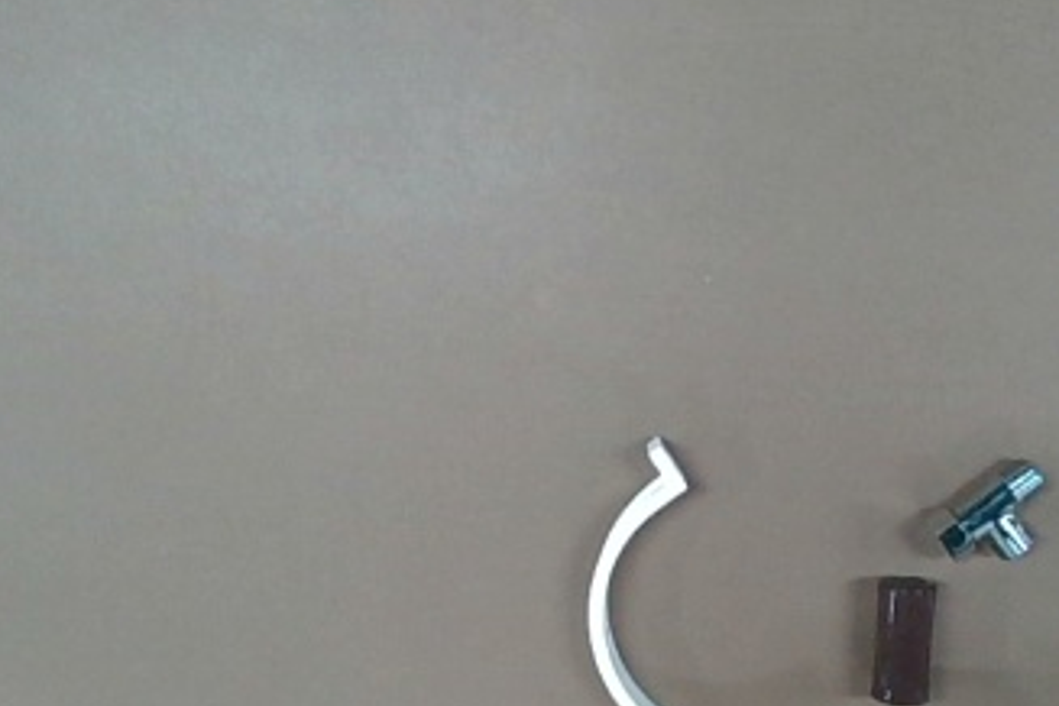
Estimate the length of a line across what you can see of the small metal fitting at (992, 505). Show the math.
True size ≈ 4.3 cm
Endpoints: (992, 467), (992, 552)
Size in pixels = 552 - 467 = 85 px
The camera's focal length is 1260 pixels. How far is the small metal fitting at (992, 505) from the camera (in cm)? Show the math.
Distance = focal length * true size / size in pixels = 1260 * 4.3 / 85 = 63.7 cm
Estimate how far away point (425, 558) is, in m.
0.653
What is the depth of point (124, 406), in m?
0.646
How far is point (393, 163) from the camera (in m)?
0.614
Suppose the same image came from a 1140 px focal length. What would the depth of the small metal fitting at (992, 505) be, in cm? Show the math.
Distance = focal length * true size / size in pixels = 1140 * 4.3 / 85 = 57.7 cm
